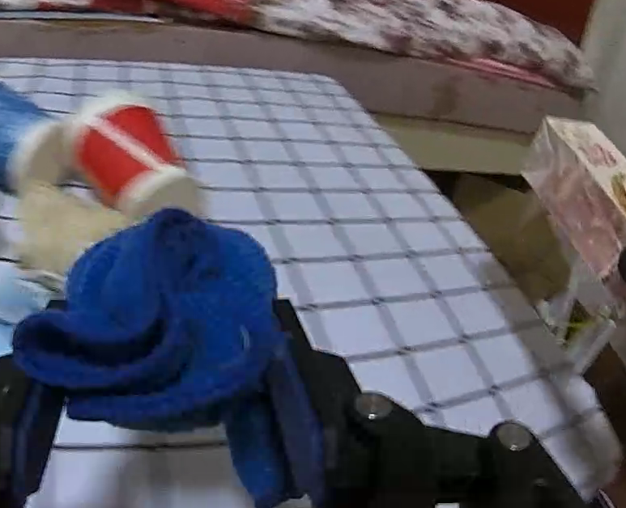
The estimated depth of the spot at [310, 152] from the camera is 0.425 meters.
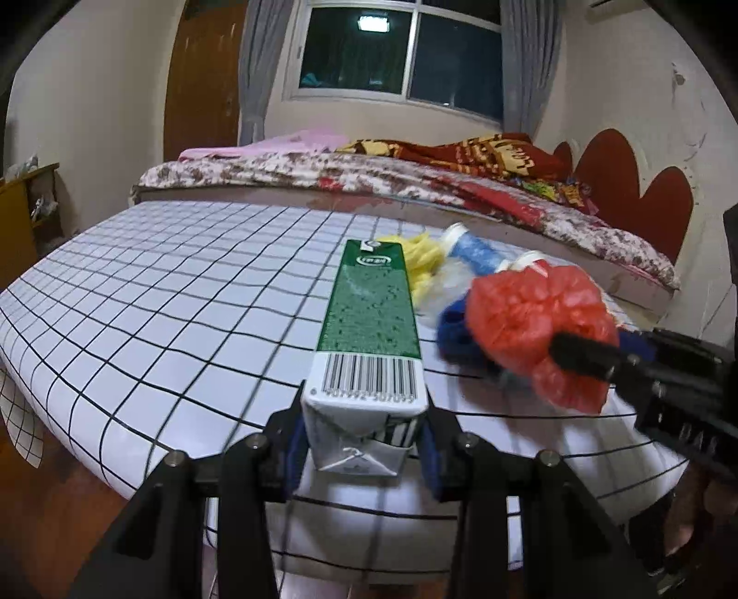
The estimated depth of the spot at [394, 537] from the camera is 0.109 meters.
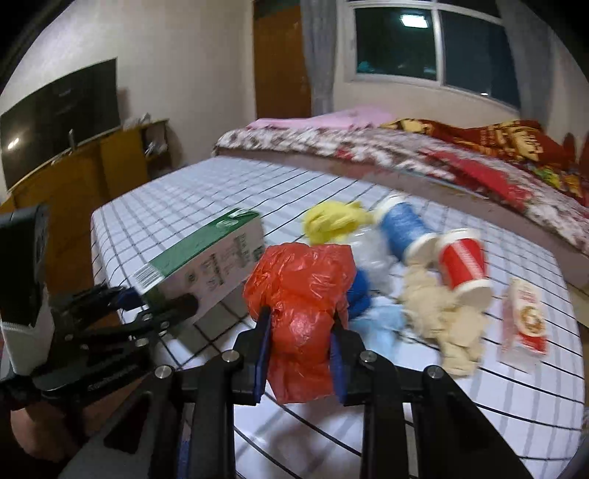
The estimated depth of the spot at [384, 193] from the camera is 0.464 meters.
